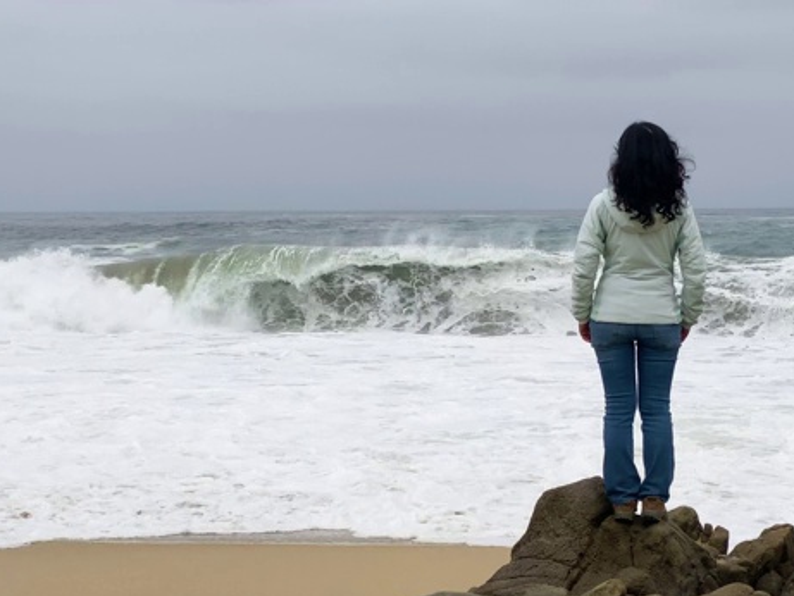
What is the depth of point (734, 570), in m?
3.918
